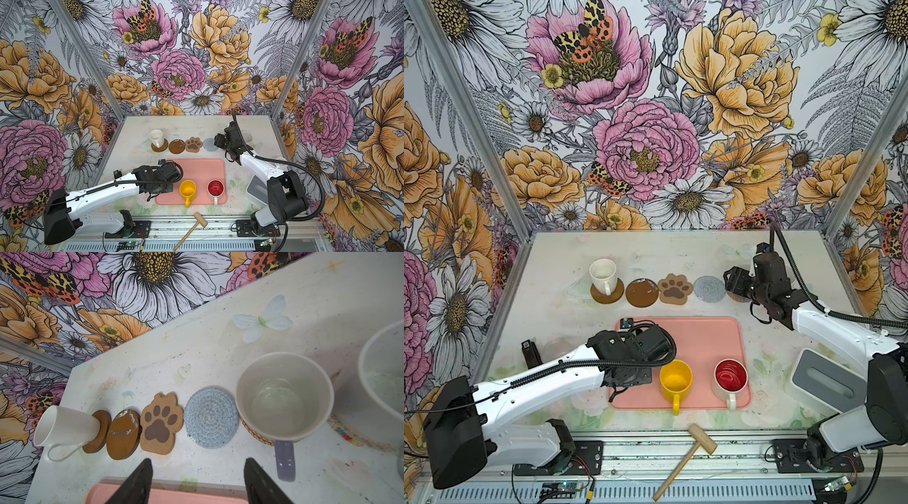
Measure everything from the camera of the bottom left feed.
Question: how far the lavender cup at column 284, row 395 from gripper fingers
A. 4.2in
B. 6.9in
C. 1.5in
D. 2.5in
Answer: B

